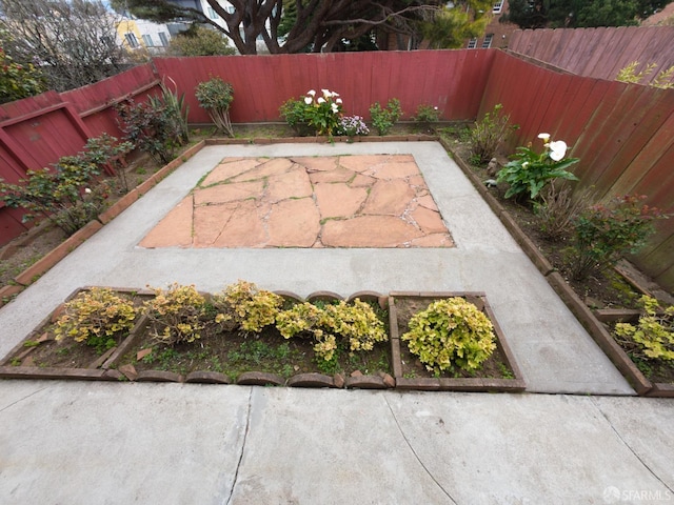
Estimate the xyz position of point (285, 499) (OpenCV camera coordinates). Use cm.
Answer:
(-26, 125, 137)

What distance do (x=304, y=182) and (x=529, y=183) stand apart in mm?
2839

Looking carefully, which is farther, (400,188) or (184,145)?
(184,145)

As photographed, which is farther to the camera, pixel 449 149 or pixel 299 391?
pixel 449 149

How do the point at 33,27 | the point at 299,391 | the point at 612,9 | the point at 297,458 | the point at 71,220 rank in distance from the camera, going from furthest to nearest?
the point at 612,9, the point at 33,27, the point at 71,220, the point at 299,391, the point at 297,458

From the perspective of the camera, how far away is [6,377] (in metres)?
1.89

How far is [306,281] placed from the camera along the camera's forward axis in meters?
2.52

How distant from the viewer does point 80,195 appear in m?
3.16

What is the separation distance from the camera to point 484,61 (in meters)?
5.11

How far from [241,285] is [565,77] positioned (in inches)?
170

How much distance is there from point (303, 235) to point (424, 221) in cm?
144

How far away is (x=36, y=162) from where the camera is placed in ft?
10.5

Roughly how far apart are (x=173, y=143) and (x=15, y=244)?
2862mm

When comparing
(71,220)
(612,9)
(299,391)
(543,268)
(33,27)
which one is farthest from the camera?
(612,9)

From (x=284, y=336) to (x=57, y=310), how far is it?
2007mm

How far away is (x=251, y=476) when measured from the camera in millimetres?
1451

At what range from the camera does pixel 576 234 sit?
7.19ft

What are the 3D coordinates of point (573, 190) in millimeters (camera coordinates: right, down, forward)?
(2696, -703, 3088)

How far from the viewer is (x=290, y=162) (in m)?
4.61

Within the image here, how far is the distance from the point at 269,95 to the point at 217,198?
3.16 meters

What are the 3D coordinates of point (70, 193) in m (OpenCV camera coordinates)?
(-2.89, -0.64, 2.93)

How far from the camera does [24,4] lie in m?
4.43

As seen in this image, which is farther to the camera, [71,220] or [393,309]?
[71,220]
